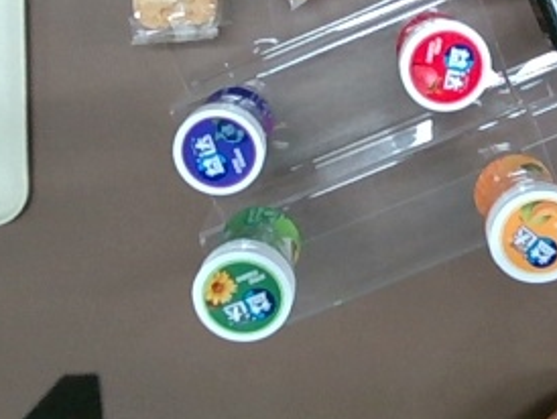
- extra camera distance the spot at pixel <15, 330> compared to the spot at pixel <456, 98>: 27 centimetres.
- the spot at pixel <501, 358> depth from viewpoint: 70 centimetres.
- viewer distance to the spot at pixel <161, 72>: 65 centimetres.
